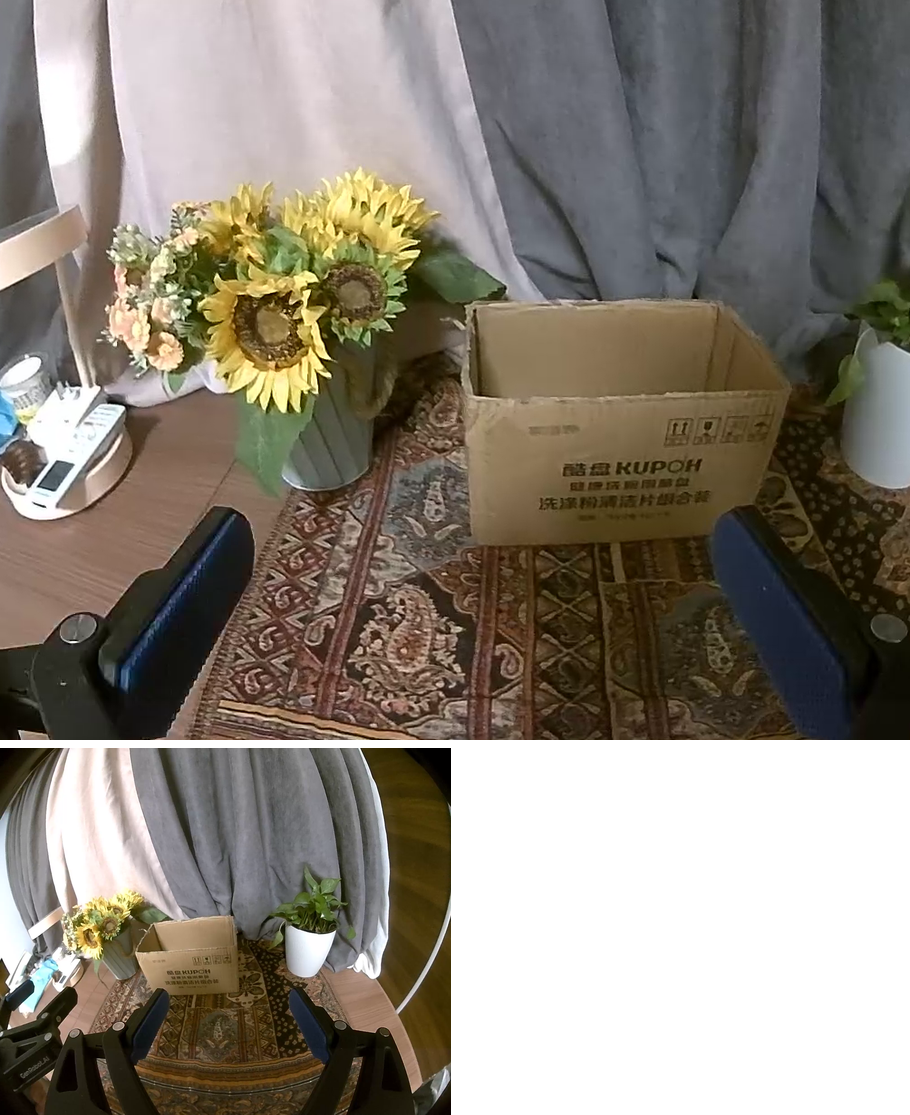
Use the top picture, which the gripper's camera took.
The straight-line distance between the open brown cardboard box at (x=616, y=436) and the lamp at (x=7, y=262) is 20.1 inches.
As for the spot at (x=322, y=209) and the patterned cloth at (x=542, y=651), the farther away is the spot at (x=322, y=209).
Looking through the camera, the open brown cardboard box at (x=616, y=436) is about 14.4 inches away.
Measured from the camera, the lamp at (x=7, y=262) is 14.0 inches away.
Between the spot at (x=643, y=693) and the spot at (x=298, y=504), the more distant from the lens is the spot at (x=298, y=504).
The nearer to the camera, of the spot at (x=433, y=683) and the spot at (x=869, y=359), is the spot at (x=433, y=683).
